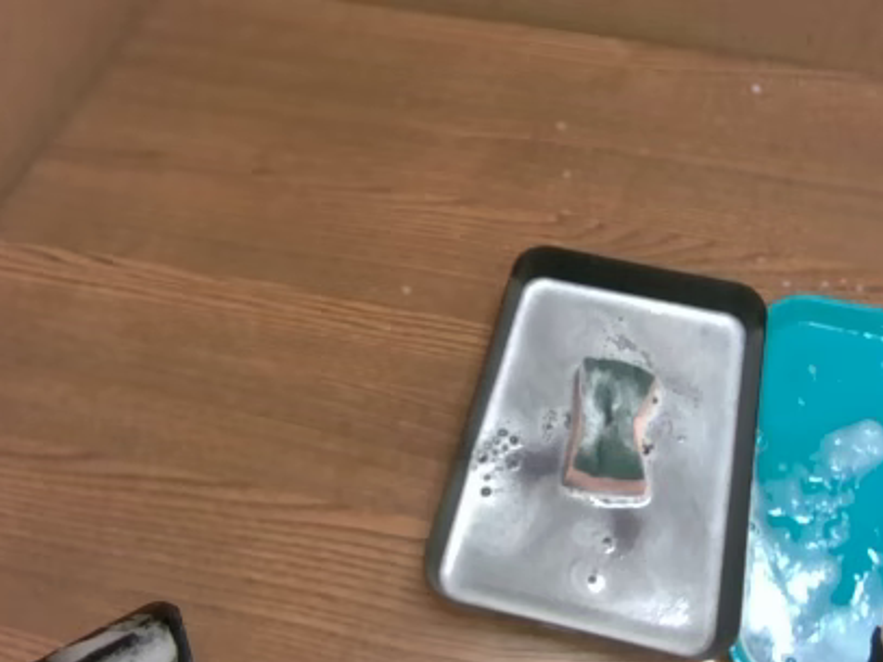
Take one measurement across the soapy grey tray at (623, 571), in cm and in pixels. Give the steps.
Real size ≈ 19.3 cm
Edge pixels: (470, 412), (748, 479)
Size in pixels = √((748 - 470)² + (479 - 412)²) = 286 px
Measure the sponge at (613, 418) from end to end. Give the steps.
Real size ≈ 9.3 cm
Edge pixels: (604, 494), (620, 361)
Size in pixels = √((620 - 604)² + (494 - 361)²) = 134 px
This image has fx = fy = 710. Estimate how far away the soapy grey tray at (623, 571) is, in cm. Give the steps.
Depth = focal length · real size / size in pixels = 710 · 19.3 / 286 = 47.9 cm
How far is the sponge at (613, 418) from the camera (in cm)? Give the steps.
Depth = focal length · real size / size in pixels = 710 · 9.3 / 134 = 49.3 cm
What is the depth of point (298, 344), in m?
0.531
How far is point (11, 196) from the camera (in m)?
0.597
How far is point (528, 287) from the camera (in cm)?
54.0
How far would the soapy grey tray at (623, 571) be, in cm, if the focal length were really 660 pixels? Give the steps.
Depth = focal length · real size / size in pixels = 660 · 19.3 / 286 = 44.5 cm
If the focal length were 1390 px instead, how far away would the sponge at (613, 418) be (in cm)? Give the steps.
Depth = focal length · real size / size in pixels = 1390 · 9.3 / 134 = 96.5 cm
